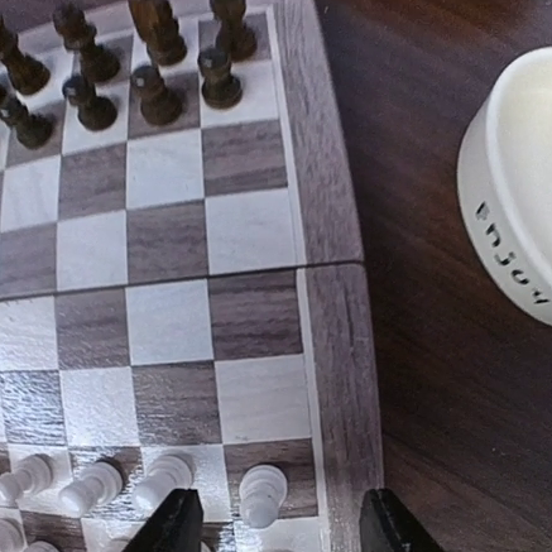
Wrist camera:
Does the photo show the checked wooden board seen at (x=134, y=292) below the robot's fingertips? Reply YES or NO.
NO.

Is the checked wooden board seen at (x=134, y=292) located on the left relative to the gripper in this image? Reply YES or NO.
YES.

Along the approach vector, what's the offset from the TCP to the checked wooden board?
0.07 m.

